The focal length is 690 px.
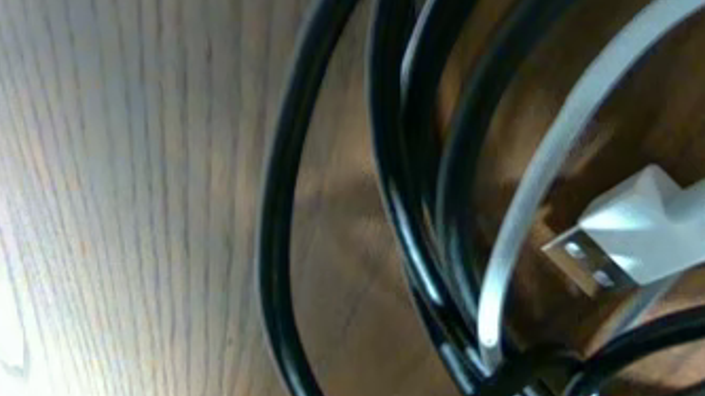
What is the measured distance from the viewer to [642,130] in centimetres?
8.9

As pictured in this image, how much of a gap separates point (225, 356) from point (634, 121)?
15.5cm

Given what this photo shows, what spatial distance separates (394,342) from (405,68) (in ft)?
0.233

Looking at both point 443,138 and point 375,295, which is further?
point 375,295

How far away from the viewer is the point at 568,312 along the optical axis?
0.374 feet

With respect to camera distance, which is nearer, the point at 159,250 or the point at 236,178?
the point at 236,178

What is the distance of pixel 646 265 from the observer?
0.317 ft

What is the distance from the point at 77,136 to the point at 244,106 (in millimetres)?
71

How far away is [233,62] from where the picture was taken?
5.27 inches

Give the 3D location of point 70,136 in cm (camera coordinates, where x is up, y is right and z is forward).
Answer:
(1.6, -7.3, 19.1)

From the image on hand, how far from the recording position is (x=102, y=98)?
17.1 centimetres

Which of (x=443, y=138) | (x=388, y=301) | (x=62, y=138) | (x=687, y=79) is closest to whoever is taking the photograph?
(x=687, y=79)

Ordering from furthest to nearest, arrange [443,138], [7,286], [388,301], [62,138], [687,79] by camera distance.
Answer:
[7,286] > [62,138] > [388,301] > [443,138] > [687,79]

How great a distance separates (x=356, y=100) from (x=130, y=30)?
5.7 cm

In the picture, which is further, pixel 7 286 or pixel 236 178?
pixel 7 286

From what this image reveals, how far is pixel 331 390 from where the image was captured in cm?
18.1

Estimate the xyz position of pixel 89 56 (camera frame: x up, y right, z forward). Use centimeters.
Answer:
(3.1, -5.8, 16.3)

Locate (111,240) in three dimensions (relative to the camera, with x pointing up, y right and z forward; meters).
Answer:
(-0.013, -0.072, 0.214)

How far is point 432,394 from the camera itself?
0.153 metres

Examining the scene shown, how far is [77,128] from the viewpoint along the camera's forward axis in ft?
0.612

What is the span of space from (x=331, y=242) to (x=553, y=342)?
0.169ft

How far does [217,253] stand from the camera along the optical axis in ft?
0.587

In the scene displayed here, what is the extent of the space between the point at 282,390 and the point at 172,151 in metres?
0.079
